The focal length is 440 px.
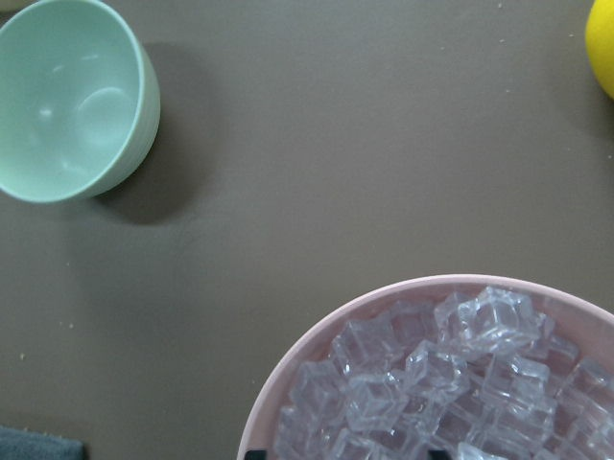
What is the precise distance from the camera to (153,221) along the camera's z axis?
0.327 m

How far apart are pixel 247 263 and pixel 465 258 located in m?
0.144

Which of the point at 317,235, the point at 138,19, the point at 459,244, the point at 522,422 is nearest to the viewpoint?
the point at 522,422

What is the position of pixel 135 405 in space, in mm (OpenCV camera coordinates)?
(-124, 128, 319)

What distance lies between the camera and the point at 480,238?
27.3 centimetres

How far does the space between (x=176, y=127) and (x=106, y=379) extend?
0.631 feet

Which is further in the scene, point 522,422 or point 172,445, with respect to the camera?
point 172,445

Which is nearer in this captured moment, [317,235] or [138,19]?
[317,235]

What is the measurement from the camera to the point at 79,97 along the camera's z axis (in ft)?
1.085

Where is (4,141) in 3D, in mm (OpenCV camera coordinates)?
(-212, -61, 309)

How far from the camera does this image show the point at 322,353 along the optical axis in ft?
0.711

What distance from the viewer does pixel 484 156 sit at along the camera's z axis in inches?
10.86

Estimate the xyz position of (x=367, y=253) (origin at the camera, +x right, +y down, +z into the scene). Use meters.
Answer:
(0.039, 0.016, 0.288)

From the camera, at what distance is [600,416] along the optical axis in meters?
0.203

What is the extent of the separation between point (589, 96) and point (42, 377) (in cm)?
42.6

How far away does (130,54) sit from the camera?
300mm

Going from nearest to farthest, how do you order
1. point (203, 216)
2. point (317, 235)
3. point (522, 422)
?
point (522, 422) → point (317, 235) → point (203, 216)

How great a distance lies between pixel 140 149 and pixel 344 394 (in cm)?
19.8

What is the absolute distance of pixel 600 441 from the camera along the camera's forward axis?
7.97 inches

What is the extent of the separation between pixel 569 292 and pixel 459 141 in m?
0.111

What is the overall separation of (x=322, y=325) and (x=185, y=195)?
0.174 metres

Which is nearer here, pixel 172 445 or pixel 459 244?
pixel 459 244

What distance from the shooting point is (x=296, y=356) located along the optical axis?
19.8cm
